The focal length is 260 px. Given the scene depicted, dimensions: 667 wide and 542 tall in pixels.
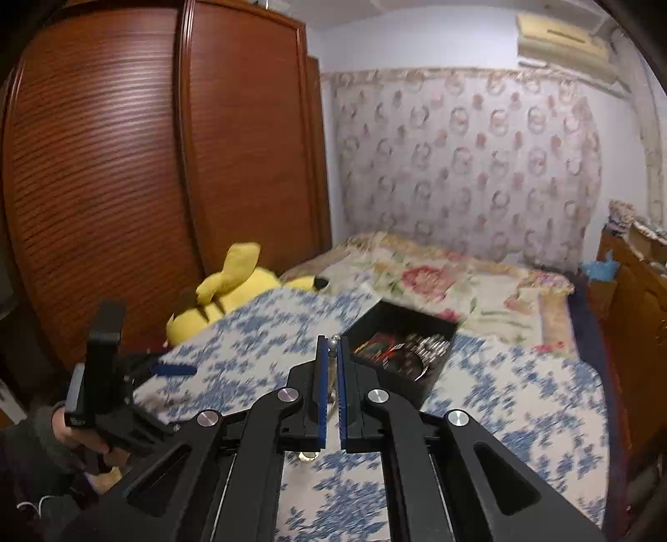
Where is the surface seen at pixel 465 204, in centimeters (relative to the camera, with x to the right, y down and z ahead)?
(105.3, -60.4, 176.9)

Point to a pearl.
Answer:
(333, 341)

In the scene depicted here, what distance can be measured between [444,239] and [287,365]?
197.6 cm

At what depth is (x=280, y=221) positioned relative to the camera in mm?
1210

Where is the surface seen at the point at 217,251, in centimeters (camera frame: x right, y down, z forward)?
(-45.2, -12.0, 94.0)

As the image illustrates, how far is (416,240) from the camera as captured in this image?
2138mm

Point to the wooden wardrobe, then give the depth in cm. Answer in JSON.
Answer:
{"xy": [146, 166], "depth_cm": 63.2}

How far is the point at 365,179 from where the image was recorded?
2.150 m

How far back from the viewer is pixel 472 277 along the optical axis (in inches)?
43.79

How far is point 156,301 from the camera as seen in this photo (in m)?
0.780

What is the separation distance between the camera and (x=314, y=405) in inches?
3.01

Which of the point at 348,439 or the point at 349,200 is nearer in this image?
the point at 348,439

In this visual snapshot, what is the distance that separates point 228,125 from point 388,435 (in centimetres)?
109.3

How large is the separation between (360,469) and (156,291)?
0.888 meters

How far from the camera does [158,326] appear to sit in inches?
31.37

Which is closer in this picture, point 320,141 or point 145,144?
point 145,144

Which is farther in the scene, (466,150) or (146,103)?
(466,150)

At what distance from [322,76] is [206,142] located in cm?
184.1

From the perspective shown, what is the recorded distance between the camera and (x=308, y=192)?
1346 mm
